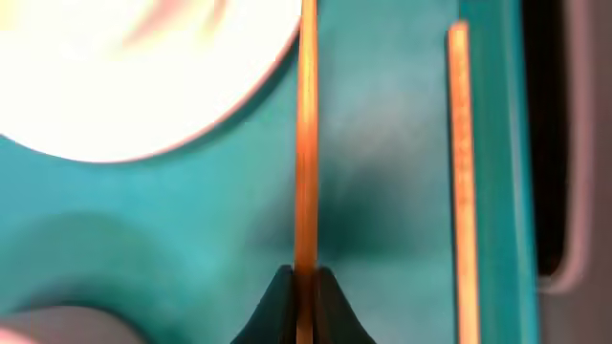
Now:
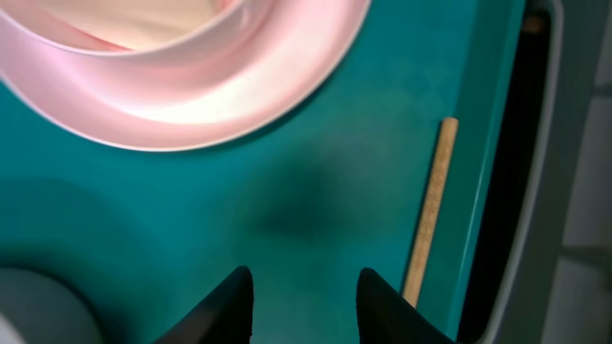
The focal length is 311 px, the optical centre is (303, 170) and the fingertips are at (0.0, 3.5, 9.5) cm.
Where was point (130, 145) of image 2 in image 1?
[121, 158]
